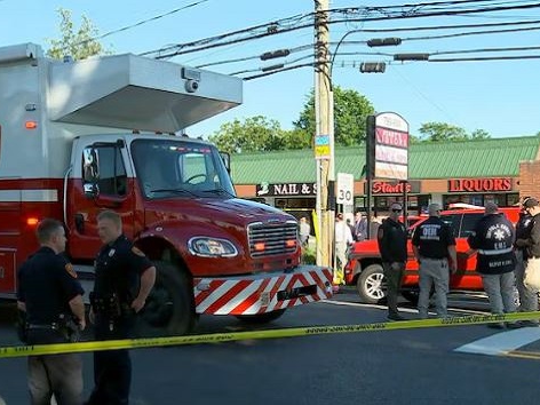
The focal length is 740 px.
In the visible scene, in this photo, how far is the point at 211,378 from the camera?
704cm

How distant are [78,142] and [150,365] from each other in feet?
10.9

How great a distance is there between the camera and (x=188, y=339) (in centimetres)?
565

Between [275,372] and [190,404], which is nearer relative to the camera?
[190,404]

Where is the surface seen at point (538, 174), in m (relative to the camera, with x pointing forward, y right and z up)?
(23.56, 8.67, 0.91)

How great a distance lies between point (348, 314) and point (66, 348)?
23.6ft

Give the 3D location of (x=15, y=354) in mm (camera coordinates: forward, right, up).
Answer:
(4714, -1606, -957)

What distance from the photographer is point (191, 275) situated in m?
8.44

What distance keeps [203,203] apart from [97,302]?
11.5 ft

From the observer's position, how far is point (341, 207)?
2169 cm

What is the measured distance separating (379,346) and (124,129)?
456 centimetres

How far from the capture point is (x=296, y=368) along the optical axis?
24.0 feet

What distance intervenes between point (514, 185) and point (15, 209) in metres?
23.0

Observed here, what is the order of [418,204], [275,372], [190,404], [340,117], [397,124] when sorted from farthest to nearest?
[340,117] → [418,204] → [397,124] → [275,372] → [190,404]

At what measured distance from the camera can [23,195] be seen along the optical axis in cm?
955

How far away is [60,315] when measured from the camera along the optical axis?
478 centimetres

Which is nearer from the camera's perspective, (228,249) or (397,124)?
(228,249)

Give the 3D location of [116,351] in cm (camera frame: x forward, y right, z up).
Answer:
(521, -108, -105)

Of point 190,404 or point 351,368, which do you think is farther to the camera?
point 351,368

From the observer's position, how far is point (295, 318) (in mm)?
10728

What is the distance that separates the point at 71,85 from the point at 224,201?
8.17ft

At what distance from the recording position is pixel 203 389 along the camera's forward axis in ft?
21.6

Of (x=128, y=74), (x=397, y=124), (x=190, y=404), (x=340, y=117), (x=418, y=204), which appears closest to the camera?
(x=190, y=404)
